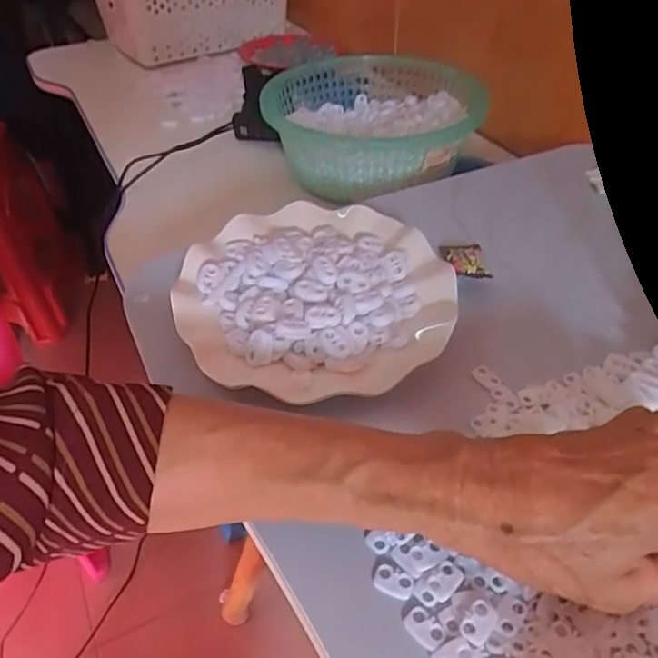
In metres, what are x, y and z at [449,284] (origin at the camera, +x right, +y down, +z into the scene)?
(0.080, -0.029, 0.390)

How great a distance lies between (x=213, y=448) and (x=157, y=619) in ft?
2.743

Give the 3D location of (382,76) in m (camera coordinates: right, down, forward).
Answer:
(0.063, -0.297, 0.694)

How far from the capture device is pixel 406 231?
1.396 ft

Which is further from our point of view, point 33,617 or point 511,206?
point 33,617

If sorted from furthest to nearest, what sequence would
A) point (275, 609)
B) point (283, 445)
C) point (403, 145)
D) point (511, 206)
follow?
point (275, 609) > point (403, 145) > point (511, 206) > point (283, 445)

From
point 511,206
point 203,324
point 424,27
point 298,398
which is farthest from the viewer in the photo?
point 424,27

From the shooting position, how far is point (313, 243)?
16.13 inches

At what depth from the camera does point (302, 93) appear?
0.668m

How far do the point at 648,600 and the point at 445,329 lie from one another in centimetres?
18.1

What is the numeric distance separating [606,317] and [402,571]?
24.3 cm

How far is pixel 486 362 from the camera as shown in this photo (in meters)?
0.369

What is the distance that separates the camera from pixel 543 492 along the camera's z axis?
0.226m

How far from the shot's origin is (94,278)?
1591mm

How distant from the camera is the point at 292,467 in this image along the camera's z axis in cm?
24.8

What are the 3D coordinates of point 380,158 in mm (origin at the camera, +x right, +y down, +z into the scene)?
(49, -161, 556)

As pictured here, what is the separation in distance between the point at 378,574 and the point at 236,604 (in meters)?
0.652

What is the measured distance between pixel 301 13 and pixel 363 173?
0.593 m

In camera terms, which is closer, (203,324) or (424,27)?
(203,324)

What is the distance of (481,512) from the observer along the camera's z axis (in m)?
0.226

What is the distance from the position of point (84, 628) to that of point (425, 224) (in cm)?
83.7

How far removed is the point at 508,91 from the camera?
87.3 centimetres
